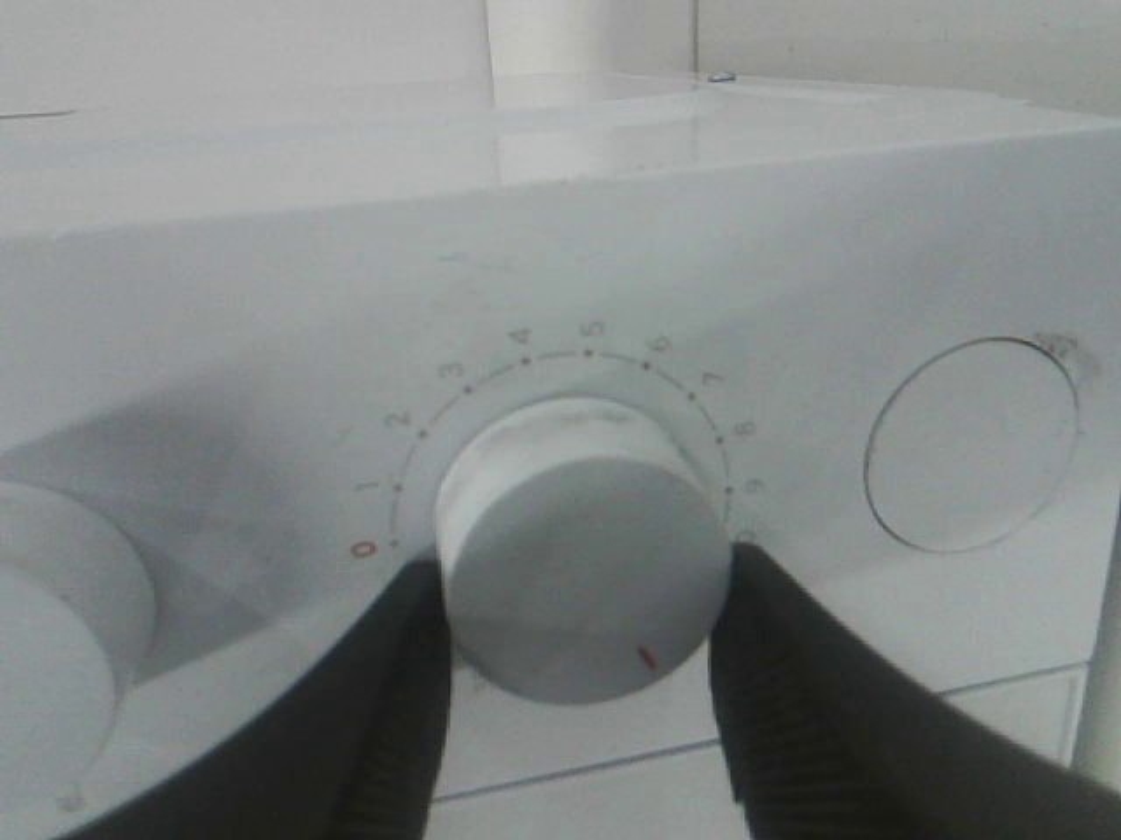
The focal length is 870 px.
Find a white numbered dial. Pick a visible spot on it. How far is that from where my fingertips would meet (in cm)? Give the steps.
Where the fingertips would meet: pixel (563, 615), depth ≈ 12.0 cm
White numbered dial: pixel (578, 534), depth ≈ 10.5 cm
Ahead = object depth - fingertip depth = 10.5 - 12.0 = -1.5 cm
Right of the fingertips ≈ 0.2 cm
Down from the fingertips ≈ -1.4 cm
Total distance = √(ahead² + right² + down²) = √((-1.5)² + 0.2² + (-1.4)²) = 2.1 cm
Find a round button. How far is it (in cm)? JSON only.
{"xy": [972, 447], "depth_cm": 13.0}
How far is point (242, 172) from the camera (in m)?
0.120
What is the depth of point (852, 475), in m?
0.128
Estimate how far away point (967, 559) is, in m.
0.138
